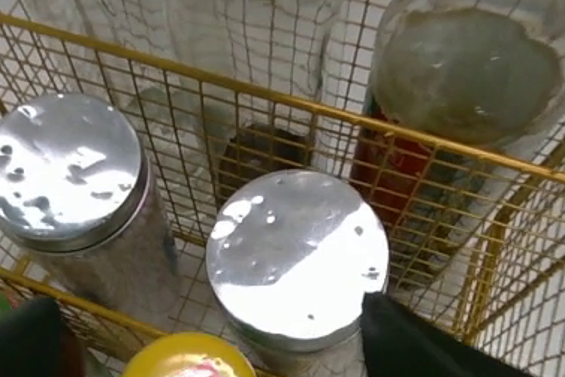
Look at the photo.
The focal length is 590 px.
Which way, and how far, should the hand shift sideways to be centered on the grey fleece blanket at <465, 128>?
Not in the image.
Locate the basket and estimate the distance from the camera (centimeters).
<262, 96>, 18.7 cm
